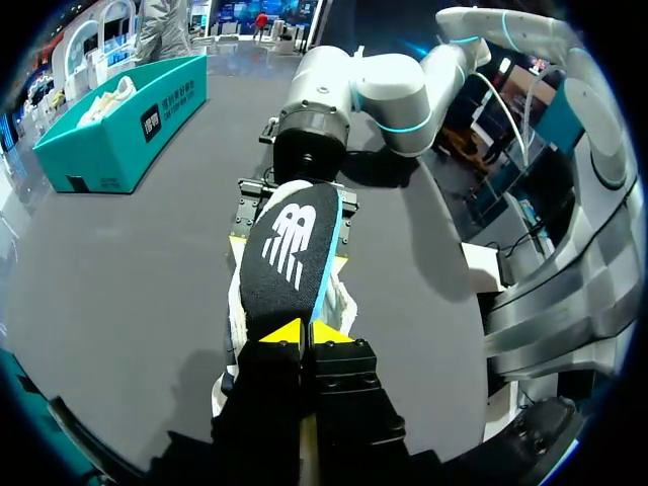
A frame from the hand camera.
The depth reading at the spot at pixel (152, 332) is 6.7 inches.
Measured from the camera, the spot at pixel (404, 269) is 11.6 inches away.
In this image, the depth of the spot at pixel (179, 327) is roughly 7.3 inches.
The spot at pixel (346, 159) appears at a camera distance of 15.9 inches.
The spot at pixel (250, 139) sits 14.7 inches from the camera.
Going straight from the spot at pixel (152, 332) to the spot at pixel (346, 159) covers 16.9 inches.
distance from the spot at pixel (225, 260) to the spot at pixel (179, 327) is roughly 3.9 inches
